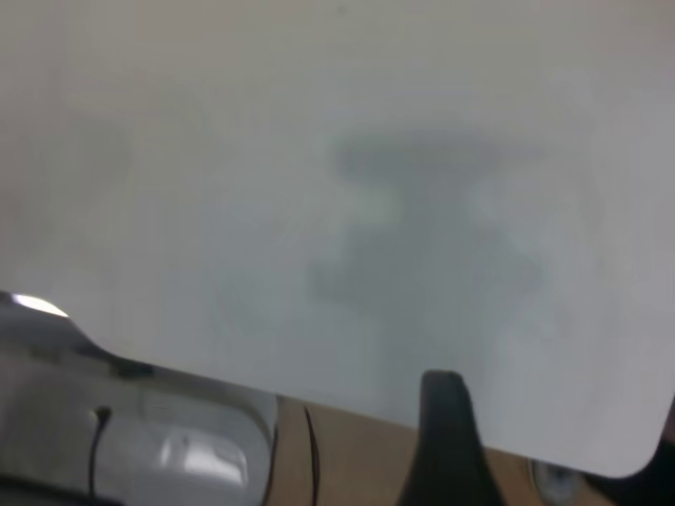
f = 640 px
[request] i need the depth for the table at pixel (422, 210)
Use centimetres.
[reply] 44.2 cm
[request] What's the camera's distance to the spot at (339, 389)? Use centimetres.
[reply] 45.8 cm
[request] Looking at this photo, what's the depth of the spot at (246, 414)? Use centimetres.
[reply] 46.6 cm
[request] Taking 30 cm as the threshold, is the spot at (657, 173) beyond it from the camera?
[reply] yes
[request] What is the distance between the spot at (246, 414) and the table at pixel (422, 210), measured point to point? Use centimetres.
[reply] 19.4 cm
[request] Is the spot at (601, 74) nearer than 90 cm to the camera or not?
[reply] yes
